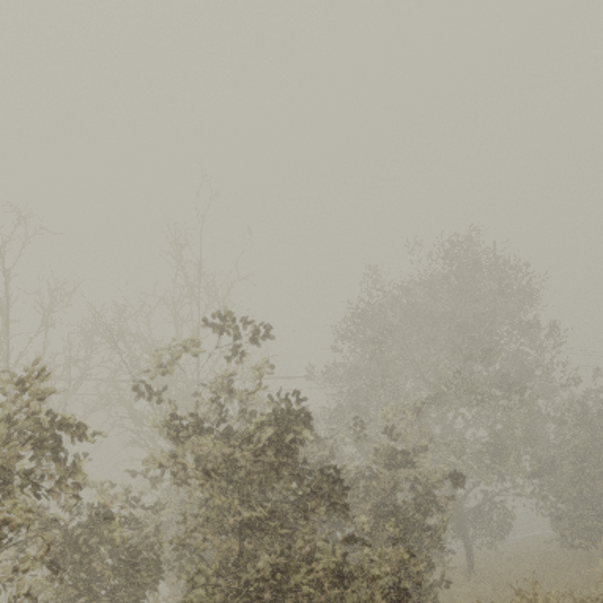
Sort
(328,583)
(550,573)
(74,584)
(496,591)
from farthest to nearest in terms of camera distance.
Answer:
(550,573) → (496,591) → (74,584) → (328,583)

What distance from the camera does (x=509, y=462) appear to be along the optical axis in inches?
649

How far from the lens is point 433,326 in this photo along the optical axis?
21507mm

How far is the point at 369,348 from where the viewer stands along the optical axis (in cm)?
1915

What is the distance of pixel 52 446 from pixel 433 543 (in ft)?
30.8

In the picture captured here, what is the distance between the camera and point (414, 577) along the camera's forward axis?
278 inches

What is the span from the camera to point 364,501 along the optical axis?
1154cm

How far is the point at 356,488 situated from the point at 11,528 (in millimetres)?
8439

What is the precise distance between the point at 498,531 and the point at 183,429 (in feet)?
63.7

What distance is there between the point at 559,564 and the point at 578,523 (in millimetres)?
1841

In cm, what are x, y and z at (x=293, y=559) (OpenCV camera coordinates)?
(-10, 380, 692)

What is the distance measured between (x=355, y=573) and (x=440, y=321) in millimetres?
14285

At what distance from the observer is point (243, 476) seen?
691cm

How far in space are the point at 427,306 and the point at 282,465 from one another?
13.7m

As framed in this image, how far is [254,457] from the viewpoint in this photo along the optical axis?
666cm

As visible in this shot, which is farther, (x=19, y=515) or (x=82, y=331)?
(x=82, y=331)

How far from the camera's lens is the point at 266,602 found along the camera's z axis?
6994 mm

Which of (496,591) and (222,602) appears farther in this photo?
(496,591)

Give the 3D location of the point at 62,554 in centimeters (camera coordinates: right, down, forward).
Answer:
(-384, 416, 803)

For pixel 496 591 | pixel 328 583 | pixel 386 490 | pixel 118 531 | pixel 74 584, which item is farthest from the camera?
pixel 496 591

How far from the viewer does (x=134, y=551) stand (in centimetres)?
863

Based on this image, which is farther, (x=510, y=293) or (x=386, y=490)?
(x=510, y=293)
